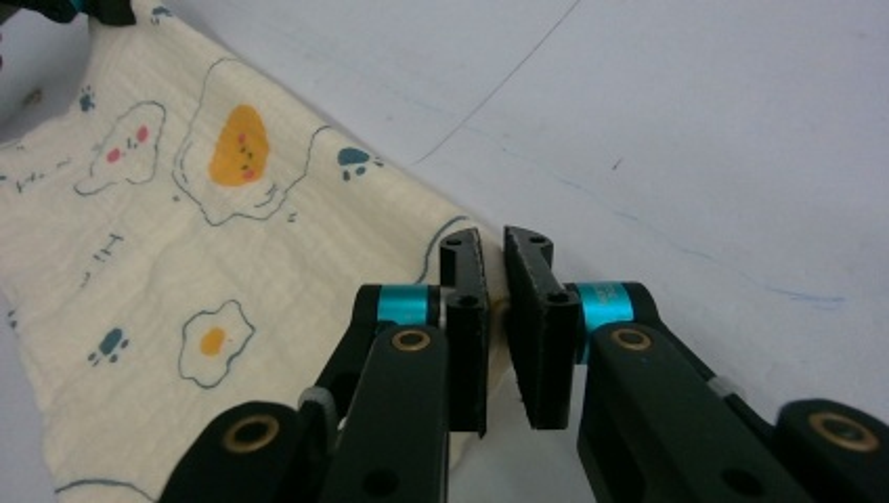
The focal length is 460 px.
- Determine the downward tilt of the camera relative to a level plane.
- about 57 degrees
